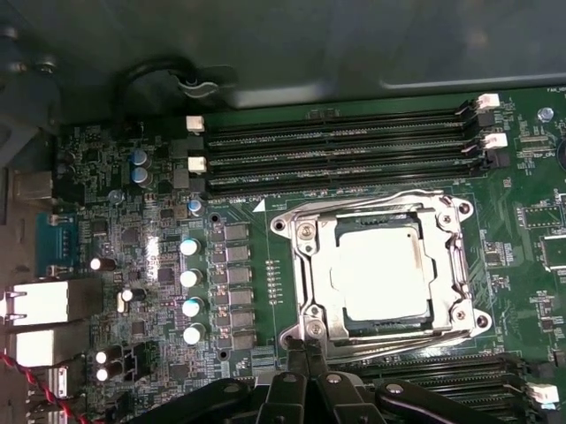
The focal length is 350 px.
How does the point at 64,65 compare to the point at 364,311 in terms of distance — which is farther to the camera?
the point at 364,311

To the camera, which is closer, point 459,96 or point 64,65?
point 64,65

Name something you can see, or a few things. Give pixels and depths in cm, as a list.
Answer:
- cpu cover (304, 266): 16.8 cm

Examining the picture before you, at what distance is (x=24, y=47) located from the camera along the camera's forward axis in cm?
12.1

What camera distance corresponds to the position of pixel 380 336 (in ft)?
0.536

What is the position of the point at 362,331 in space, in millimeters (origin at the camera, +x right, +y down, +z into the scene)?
(38, 55, 166)

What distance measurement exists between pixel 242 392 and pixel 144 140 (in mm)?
135

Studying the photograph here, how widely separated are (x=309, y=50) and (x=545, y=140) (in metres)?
0.136

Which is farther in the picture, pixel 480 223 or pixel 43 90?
pixel 480 223

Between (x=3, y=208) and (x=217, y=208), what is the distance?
9.1cm

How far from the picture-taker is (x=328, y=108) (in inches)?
7.26

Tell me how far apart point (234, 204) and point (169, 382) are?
0.300ft

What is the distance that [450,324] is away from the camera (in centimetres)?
16.4

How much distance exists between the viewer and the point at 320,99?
18.4 centimetres

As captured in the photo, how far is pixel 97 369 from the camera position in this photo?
15.5 centimetres

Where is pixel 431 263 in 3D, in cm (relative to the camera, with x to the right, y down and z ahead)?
(7.1, 2.3, 16.7)

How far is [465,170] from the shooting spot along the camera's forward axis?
178 mm

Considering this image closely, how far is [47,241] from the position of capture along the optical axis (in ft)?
0.541
